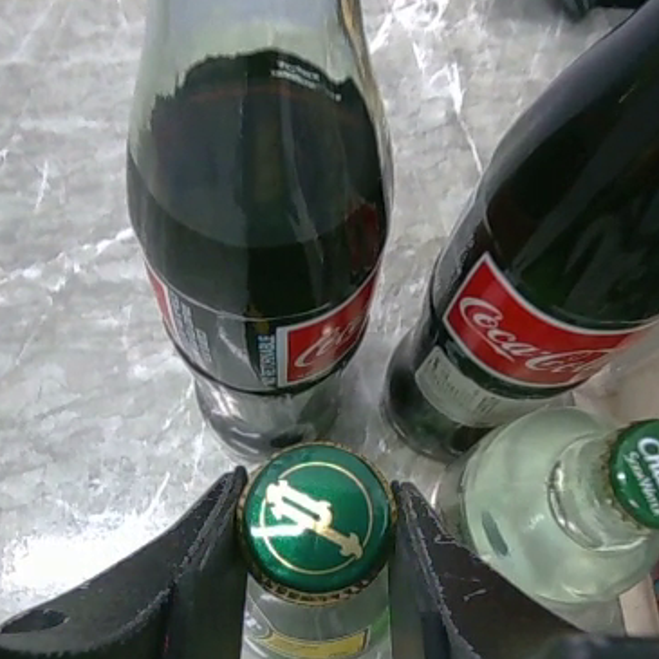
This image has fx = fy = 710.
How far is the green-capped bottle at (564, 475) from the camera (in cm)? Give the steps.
Real size ≈ 5.8 cm
Endpoints: (508, 424), (656, 559)
Size in pixels = √((656 - 508)² + (559 - 424)²) = 200 px
Distance = focal length · real size / size in pixels = 710 · 5.8 / 200 = 20.6 cm
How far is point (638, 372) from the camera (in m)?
0.29
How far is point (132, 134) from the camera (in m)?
0.14
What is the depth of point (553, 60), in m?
0.40
